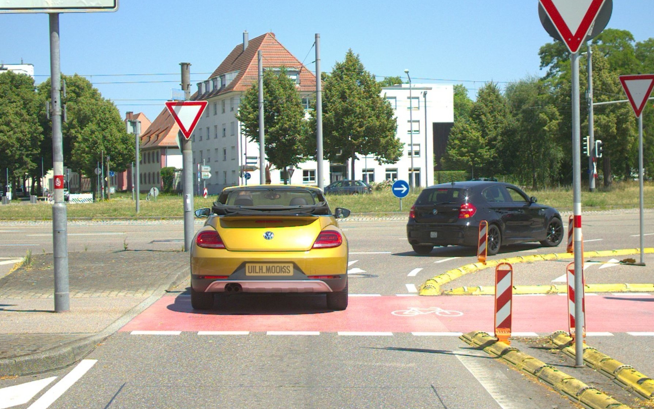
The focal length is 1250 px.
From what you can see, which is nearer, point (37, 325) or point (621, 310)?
point (37, 325)

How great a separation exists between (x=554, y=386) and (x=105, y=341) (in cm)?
427

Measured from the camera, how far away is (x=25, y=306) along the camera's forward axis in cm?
1527

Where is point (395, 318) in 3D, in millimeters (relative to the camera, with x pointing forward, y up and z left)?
(13815, -1248, -752)

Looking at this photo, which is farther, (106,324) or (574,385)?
(106,324)

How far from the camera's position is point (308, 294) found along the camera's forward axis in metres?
13.4

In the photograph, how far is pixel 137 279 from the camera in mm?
17632

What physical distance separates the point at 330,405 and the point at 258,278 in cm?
512

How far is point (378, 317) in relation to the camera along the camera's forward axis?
545 inches

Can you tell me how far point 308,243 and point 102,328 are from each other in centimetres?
237

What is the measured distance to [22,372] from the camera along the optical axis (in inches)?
369

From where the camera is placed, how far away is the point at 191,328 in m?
12.7

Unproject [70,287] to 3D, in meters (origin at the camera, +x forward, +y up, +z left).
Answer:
(17.04, -1.13, 3.50)

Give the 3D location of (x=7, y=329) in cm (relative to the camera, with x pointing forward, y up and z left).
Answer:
(1295, -128, 330)

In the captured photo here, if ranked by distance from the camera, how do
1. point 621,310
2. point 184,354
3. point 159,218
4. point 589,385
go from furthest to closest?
point 159,218 → point 621,310 → point 184,354 → point 589,385

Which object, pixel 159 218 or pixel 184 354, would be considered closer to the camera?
pixel 184 354

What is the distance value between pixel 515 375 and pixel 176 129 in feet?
49.6

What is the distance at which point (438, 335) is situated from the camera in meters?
12.2

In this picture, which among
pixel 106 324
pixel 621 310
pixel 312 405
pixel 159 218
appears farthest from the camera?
pixel 159 218

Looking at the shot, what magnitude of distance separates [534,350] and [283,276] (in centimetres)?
323

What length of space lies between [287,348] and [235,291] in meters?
2.35

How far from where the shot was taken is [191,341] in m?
11.7

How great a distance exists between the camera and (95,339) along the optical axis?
11661mm
